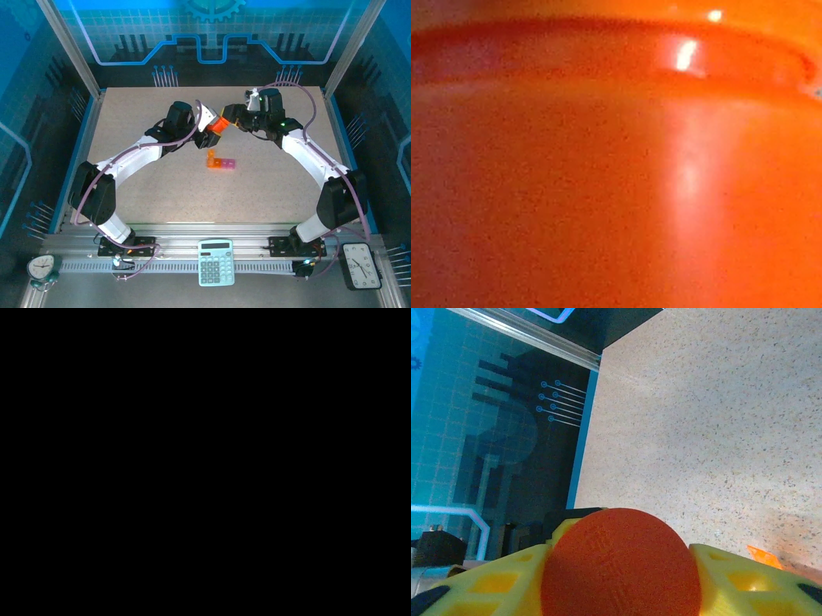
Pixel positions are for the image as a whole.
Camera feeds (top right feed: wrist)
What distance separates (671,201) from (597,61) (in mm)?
13

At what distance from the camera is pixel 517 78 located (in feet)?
0.16

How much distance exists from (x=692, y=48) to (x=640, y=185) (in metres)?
0.01

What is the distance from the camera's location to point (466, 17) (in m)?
0.05

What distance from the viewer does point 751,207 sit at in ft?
0.17

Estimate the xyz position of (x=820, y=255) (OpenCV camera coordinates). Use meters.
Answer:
(0.019, 0.009, 0.055)

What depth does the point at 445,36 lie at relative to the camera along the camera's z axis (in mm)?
53

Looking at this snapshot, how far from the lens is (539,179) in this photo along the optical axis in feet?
0.16

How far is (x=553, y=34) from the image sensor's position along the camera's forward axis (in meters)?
0.05

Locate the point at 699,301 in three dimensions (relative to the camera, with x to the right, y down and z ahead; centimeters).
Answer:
(0.7, 1.2, 4.8)

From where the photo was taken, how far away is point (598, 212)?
0.05m

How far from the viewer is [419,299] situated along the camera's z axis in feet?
0.16

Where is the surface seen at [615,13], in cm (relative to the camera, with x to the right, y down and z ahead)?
(0.0, -1.1, 4.9)

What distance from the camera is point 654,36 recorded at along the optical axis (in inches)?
1.98

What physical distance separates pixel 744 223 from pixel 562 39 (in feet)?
0.07
